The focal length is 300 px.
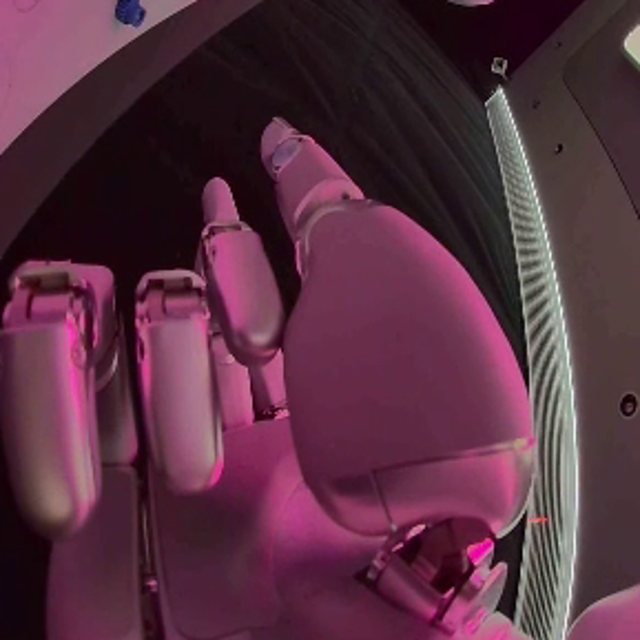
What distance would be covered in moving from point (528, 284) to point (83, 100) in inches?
70.08

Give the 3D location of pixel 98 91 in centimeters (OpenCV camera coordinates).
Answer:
(-21.9, -16.9, 20.2)

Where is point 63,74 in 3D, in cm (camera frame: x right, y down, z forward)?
(-19.8, -14.0, 13.8)

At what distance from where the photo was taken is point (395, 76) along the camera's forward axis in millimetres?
1271

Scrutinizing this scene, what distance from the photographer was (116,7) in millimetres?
145

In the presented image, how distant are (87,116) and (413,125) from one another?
133.6 cm

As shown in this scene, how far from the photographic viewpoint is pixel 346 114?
94.7 centimetres

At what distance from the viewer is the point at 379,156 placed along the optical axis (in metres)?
1.000

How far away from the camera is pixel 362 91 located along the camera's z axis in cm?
104.8

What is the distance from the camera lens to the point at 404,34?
1.566 m

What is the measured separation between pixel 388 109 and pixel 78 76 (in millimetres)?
1234

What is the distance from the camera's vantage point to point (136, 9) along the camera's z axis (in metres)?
0.154

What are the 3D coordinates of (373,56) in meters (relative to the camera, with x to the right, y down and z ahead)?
(0.281, -1.015, 1.198)

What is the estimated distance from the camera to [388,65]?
126.9cm

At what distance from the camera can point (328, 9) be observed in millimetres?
1089
